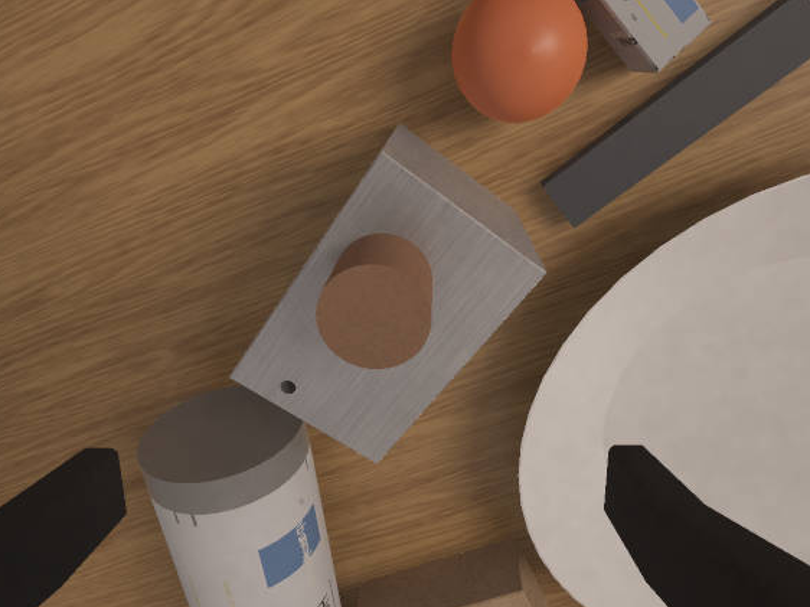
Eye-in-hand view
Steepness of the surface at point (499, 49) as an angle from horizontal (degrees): 23°
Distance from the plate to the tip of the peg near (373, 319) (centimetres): 2.6 centimeters
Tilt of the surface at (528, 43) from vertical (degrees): 83°
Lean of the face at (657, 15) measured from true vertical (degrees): 90°
